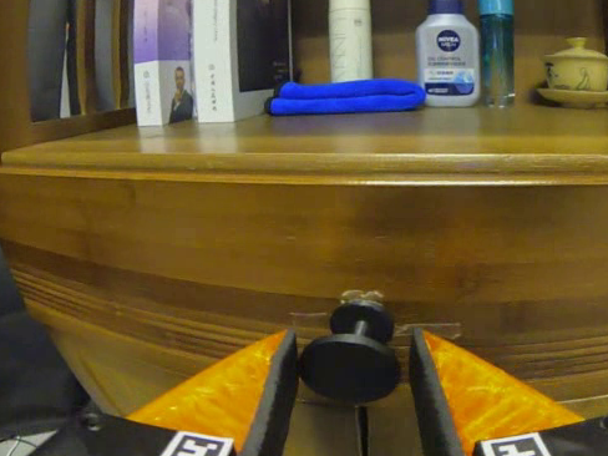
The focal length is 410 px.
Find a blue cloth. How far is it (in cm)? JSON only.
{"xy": [351, 97], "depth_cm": 35.2}
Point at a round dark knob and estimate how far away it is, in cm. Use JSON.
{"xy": [346, 361], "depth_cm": 11.8}
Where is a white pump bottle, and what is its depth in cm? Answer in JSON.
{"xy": [346, 0], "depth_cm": 38.9}
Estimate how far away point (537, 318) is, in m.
0.153
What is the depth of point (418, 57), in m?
0.390
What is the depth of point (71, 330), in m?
0.228
